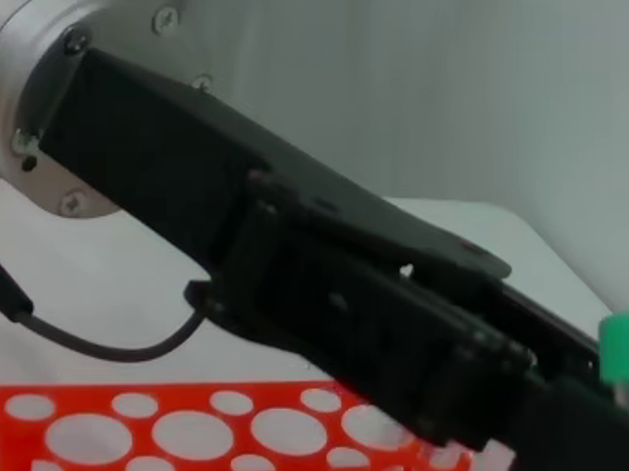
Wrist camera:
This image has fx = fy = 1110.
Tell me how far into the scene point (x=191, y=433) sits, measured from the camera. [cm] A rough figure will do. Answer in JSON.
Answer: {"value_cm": 44}
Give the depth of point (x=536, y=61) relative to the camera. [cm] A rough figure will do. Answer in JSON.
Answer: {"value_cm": 74}
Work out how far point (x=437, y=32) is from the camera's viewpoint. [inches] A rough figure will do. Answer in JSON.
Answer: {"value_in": 34}
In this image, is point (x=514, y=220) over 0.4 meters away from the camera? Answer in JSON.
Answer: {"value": true}
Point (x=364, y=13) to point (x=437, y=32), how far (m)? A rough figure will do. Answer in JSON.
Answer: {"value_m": 0.14}
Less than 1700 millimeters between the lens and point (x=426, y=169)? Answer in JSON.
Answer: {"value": true}
